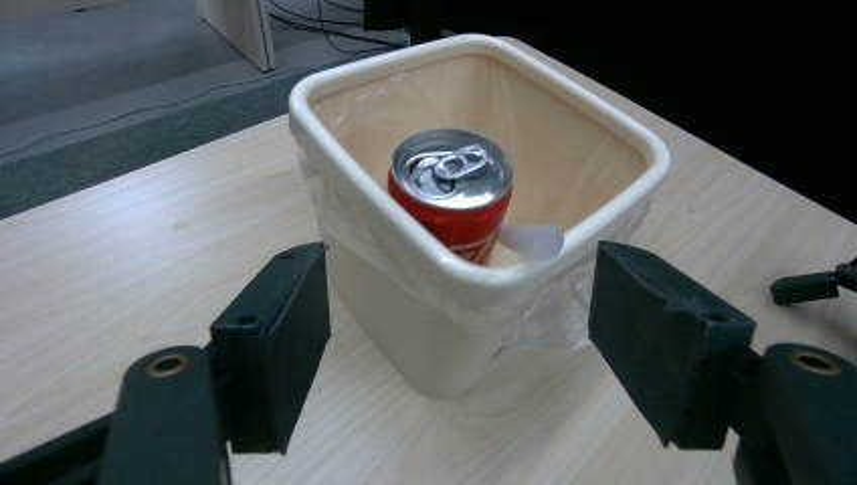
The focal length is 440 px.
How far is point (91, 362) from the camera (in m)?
0.27
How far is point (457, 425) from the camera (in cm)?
27.3
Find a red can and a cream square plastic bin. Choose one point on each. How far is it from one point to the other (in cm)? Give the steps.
Red can: at (451, 192), depth ~ 18.6 cm
Cream square plastic bin: at (615, 136), depth ~ 24.9 cm
Gap in the image plane ~ 10.5 cm
Depth gap = 24.9 - 18.6 = 6.3 cm
Distance = sqrt(gap in the image plane**2 + depth gap**2) = sqrt(10.5**2 + 6.3**2) = 12.2 cm
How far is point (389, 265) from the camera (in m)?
0.20
